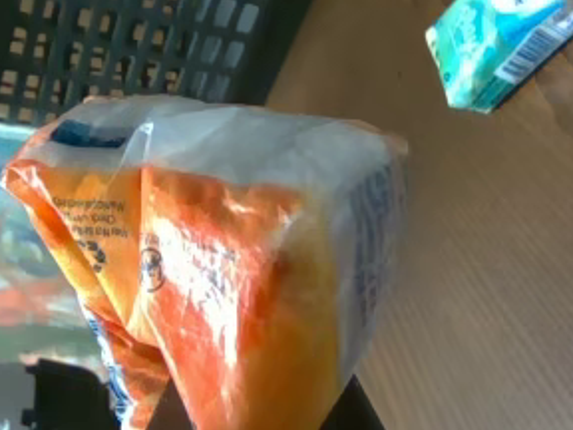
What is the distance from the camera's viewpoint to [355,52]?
0.477 metres

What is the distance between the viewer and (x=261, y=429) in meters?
0.073

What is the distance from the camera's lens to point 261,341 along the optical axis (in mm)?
71

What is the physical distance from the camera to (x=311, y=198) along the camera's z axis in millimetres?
72

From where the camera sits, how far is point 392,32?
1.421ft

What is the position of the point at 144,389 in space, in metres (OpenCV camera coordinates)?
(-0.022, 0.027, 0.100)

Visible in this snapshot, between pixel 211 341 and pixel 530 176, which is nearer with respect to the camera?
pixel 211 341

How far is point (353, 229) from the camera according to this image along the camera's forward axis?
0.076 metres

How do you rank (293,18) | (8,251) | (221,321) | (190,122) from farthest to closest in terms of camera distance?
(8,251) → (293,18) → (190,122) → (221,321)

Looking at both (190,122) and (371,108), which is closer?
(190,122)

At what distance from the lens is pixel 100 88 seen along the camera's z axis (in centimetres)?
54.8

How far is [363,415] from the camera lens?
0.075 metres

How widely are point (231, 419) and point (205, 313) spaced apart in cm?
1.2

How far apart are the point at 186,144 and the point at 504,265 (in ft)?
0.835

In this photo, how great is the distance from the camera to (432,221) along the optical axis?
362 millimetres

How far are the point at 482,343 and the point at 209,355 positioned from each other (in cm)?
26.5

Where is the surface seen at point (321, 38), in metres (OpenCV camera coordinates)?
(0.029, -0.148, 0.535)

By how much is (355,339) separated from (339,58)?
1.450 feet

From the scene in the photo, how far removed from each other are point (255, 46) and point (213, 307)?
0.527m

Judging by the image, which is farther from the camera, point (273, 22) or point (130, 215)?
point (273, 22)

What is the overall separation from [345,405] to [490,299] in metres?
0.254

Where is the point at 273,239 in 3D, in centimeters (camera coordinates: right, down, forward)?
(-0.1, 0.3, 7.0)

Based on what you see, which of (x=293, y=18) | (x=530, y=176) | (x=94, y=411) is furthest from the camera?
(x=293, y=18)
